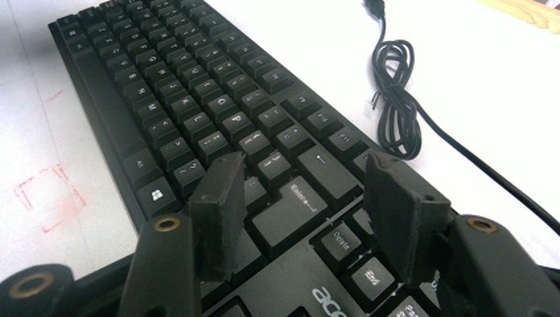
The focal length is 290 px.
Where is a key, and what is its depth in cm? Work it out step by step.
Location: (321, 168)
Edges: (307, 151), (349, 201)
Size in the image = √((349 − 307)² + (201 − 151)²) = 65 px
True size ≈ 3.4 cm
Depth = focal length × true size / size in the image = 290 × 3.4 / 65 = 15.2 cm
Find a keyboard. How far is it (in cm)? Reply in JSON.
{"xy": [192, 98], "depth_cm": 18.3}
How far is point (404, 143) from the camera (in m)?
0.165
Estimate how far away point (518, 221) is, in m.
0.152
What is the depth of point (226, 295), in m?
0.120
